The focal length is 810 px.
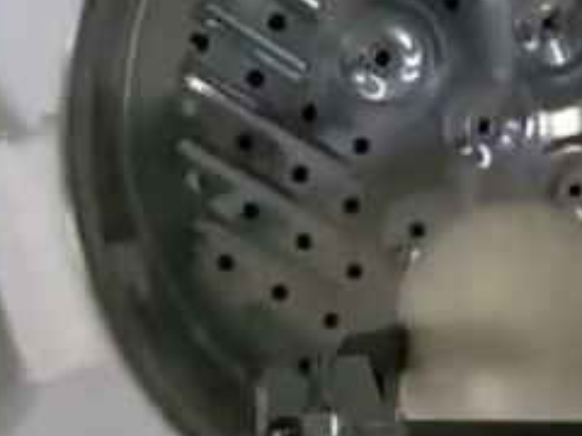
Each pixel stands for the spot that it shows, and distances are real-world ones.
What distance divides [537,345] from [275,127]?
0.146 m

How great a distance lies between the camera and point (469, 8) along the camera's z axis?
31.7cm

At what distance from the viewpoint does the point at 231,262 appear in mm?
343

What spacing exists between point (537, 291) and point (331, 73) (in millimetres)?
136

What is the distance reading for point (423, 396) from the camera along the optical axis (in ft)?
0.760

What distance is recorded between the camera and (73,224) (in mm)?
257

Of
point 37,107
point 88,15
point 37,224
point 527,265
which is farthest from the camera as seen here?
point 37,107

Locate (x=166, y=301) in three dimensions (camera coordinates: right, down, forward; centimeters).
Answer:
(-4.3, 3.0, 31.7)

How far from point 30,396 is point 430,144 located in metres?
0.293

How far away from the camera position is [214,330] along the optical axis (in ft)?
1.115

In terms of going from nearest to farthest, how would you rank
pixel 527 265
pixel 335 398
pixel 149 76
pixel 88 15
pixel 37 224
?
pixel 335 398, pixel 527 265, pixel 88 15, pixel 37 224, pixel 149 76

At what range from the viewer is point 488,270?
0.749 feet

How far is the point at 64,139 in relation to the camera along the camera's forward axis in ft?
0.839

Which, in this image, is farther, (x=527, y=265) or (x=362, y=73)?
(x=362, y=73)

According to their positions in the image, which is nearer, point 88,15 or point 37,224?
point 88,15

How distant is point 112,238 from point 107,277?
14 millimetres

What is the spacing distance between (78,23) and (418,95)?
0.134 meters

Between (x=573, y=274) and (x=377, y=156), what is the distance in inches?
4.84

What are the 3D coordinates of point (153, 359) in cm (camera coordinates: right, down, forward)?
(-4.1, 4.4, 27.2)

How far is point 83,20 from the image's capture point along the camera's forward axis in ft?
0.819

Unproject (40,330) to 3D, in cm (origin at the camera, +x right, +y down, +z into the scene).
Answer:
(-8.0, 3.7, 29.5)

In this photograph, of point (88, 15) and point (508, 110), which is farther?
point (508, 110)

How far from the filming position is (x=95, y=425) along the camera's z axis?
508 millimetres
